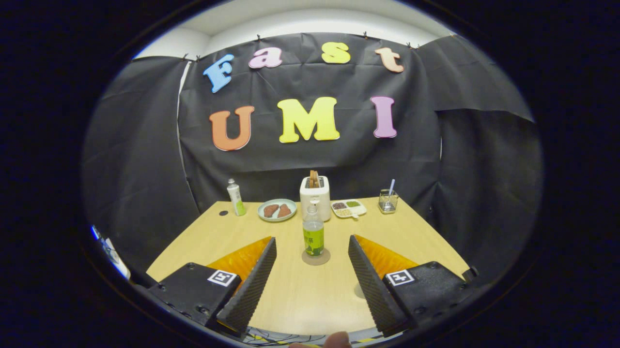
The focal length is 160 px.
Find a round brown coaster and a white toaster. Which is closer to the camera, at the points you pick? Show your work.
Round brown coaster: at (313, 260), depth ≈ 41.4 cm
White toaster: at (317, 194), depth ≈ 58.7 cm
Comparison: 41.4 < 58.7
Answer: round brown coaster
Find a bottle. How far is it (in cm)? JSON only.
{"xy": [233, 187], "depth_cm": 65.5}
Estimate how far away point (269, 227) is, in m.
0.604
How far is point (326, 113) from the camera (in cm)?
80.4
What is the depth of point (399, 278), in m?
0.062
